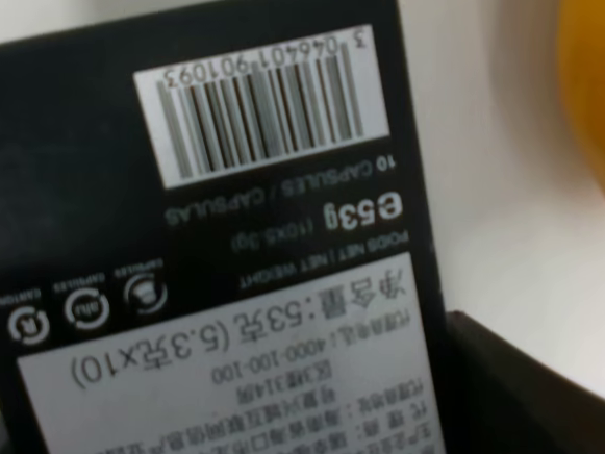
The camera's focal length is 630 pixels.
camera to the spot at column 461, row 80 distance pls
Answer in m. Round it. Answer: 0.12m
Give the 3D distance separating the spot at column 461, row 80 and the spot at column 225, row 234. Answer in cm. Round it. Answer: 7cm
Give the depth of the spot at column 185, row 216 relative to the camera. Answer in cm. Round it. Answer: 8cm
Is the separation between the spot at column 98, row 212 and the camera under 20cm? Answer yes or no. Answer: yes
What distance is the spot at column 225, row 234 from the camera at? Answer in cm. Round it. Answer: 8cm
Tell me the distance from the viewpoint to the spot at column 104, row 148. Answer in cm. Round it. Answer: 7cm
